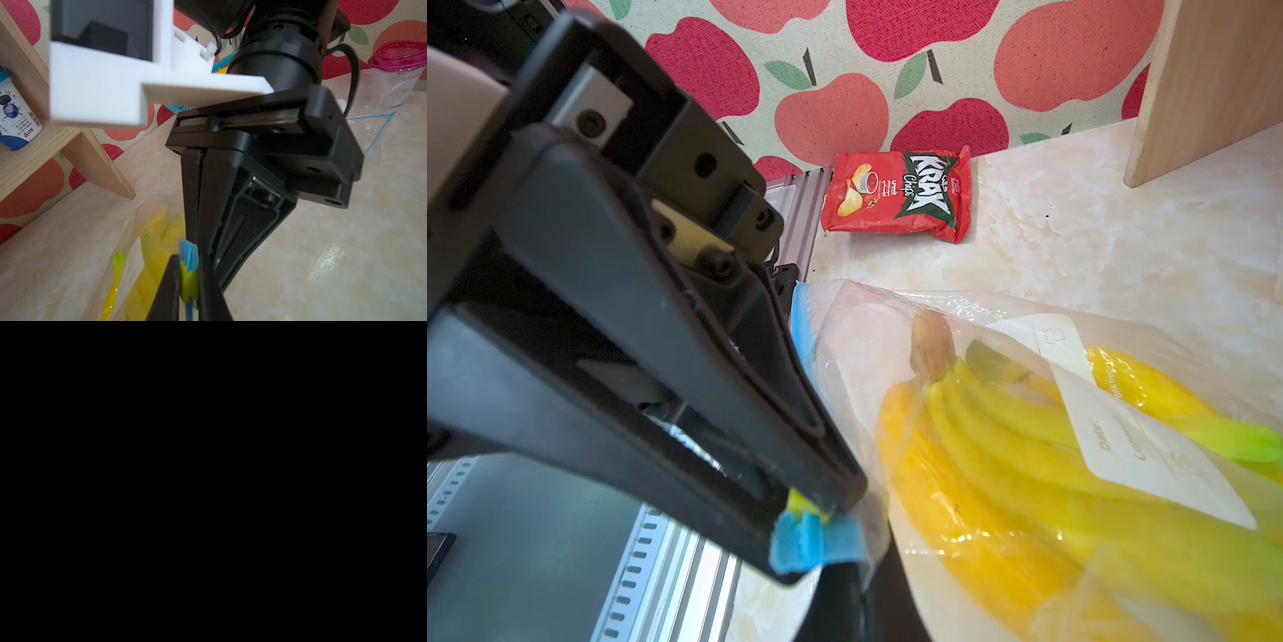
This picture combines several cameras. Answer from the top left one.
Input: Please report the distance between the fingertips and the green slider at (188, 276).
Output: 1.8 centimeters.
